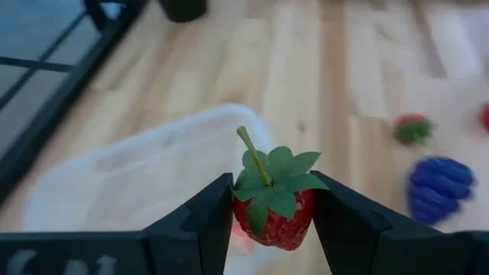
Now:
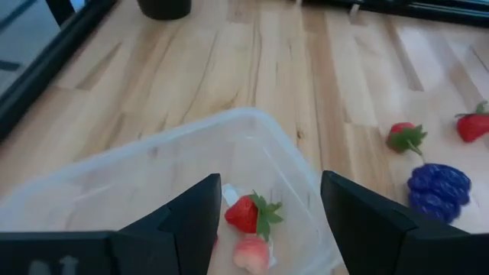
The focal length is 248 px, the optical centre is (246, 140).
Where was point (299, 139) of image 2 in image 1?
[301, 131]
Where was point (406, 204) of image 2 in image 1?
[404, 196]
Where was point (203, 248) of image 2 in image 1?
on the gripper
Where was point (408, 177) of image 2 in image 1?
[413, 169]
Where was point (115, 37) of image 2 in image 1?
[140, 41]
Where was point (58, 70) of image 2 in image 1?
[93, 74]
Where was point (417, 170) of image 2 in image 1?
[418, 163]
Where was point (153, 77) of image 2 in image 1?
[170, 76]
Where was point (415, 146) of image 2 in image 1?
[421, 138]
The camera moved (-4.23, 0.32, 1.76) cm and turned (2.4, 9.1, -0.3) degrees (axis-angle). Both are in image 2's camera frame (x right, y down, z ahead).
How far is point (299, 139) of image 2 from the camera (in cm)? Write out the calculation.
Match in image 1: (301, 131)
Lens distortion: small
With the camera's turn undone = (301, 131) rotated by (-2.4, -9.1, 0.3) degrees = (261, 142)
Parallax in x = 261 − 299 = -38 px
Pixels from centre = 261 − 246 = 15 px
Depth = (focal length × move right − pixels from centre × move ahead) ÷ parallax = (248 × (-4.23) − 15 × 1.76) ÷ (-38) = (-1049.04 − 26.4) ÷ (-38) = -1075.44 ÷ (-38) = 28.3 cm
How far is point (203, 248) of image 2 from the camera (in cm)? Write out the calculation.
Match in image 1: it moves with the camera, so can't triangulate
Estimated depth ≈ 8.0 cm
